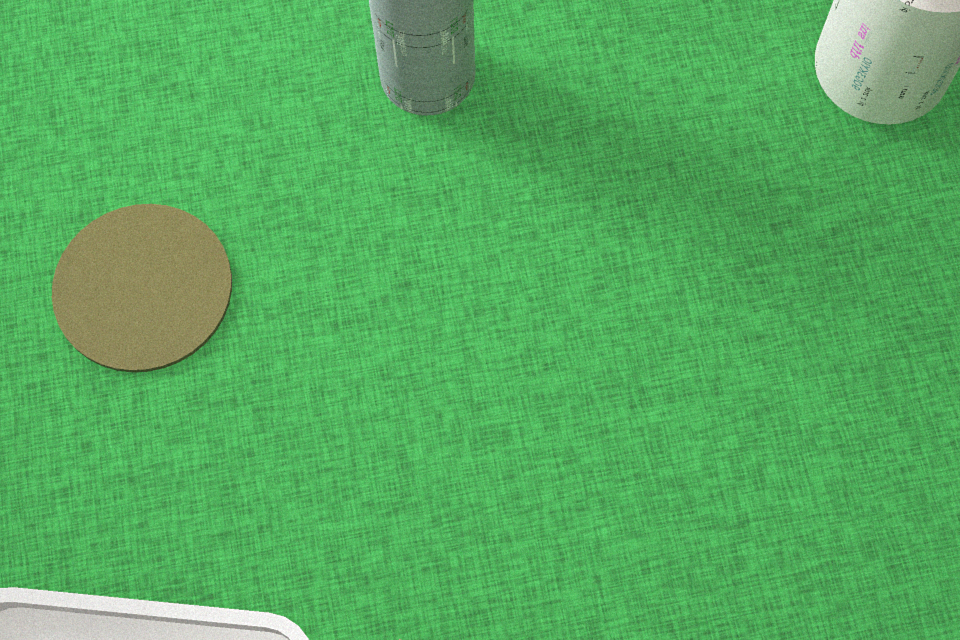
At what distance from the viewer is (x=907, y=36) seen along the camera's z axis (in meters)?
0.74

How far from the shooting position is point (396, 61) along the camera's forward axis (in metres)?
0.78

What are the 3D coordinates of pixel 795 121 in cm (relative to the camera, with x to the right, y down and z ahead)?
(17.4, -10.9, 83.1)

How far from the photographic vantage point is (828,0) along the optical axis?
85.8cm

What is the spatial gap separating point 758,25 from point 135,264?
1.215 ft

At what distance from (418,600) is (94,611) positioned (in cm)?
15.6

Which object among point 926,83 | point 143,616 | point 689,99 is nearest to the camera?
point 143,616

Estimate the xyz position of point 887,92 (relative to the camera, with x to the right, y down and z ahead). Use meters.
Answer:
(0.214, -0.119, 0.792)

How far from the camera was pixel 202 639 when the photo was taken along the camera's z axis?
0.73 metres

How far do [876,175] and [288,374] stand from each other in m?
0.33

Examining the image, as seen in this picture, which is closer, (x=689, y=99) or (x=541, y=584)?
(x=541, y=584)

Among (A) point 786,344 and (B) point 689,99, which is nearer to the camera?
(A) point 786,344

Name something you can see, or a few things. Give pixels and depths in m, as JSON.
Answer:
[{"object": "coaster", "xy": [142, 288], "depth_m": 0.796}]

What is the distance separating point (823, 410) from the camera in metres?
0.77

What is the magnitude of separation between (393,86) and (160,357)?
0.19 meters

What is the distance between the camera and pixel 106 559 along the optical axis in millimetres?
749

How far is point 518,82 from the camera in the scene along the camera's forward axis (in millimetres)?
842

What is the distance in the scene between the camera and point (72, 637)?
0.73m
